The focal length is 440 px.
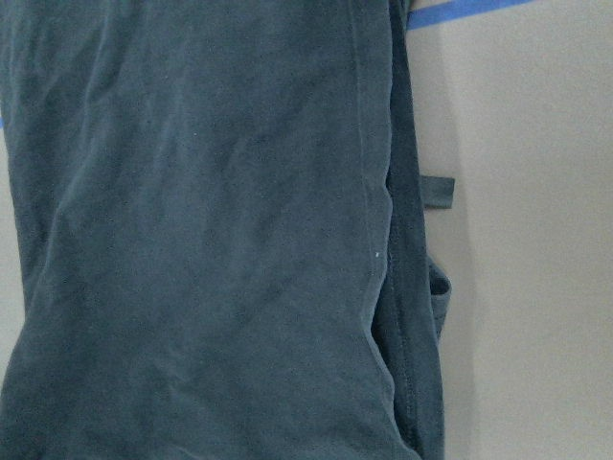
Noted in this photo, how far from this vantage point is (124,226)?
336 mm

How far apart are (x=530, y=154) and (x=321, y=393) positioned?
0.618 ft

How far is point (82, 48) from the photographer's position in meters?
0.330

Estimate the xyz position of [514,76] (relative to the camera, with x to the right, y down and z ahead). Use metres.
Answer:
(0.106, -0.078, 0.227)

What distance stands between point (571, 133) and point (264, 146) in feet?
0.553

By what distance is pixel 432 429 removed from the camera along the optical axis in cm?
26.0

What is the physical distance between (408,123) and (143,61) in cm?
19.0

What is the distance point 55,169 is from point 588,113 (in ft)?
1.222

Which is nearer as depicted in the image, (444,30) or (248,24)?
(444,30)

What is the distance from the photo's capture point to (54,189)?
364 millimetres

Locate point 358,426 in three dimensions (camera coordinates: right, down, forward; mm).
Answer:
(31, 122, 273)

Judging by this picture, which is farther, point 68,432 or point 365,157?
point 68,432

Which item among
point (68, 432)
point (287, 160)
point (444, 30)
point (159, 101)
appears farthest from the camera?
point (68, 432)

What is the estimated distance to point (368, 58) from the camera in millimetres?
246

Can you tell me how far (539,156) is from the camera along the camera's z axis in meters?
0.227

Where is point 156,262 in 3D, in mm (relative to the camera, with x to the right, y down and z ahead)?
(-112, 25, 329)

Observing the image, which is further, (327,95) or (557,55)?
(327,95)

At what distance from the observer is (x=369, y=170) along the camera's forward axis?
251mm

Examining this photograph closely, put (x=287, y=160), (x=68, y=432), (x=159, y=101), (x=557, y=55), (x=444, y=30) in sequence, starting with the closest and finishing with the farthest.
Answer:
(x=557, y=55) → (x=444, y=30) → (x=287, y=160) → (x=159, y=101) → (x=68, y=432)

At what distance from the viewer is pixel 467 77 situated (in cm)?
23.7

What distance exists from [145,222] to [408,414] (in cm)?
22.3

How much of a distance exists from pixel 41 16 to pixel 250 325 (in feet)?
0.948

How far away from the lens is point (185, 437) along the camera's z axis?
0.331m
